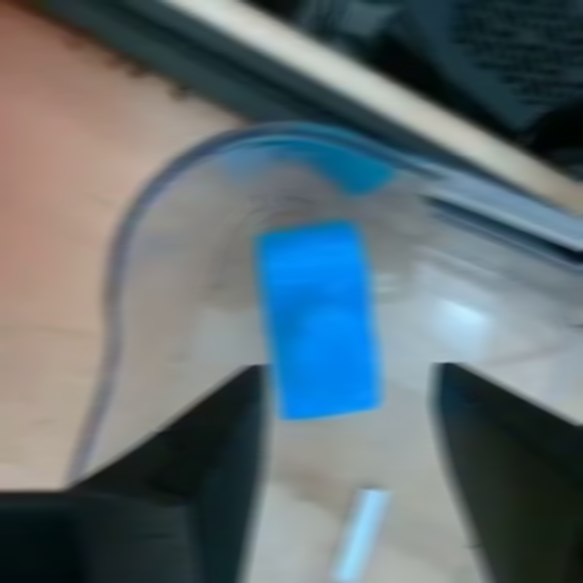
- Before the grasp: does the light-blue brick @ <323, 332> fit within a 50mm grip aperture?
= yes
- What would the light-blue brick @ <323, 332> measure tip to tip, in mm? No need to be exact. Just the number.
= 56
